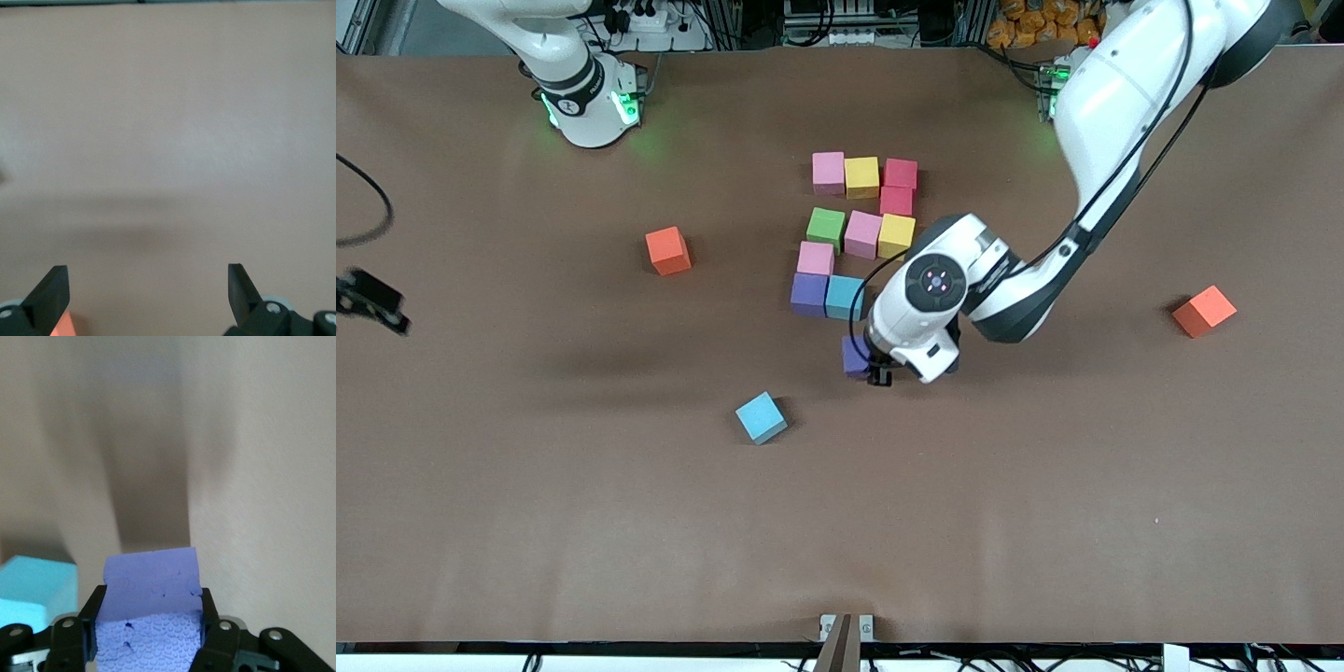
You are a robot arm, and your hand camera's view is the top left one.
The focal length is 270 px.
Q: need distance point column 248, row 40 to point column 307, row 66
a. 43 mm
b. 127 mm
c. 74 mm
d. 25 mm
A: b
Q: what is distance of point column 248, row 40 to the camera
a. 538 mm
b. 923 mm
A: a
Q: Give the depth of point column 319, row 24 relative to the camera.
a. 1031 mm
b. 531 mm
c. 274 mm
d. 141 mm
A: b
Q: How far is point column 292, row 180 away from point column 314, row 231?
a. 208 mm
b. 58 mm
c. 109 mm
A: c
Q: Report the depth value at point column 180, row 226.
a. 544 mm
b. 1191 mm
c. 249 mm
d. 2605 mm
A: a
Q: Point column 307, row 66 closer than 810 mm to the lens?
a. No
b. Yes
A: b
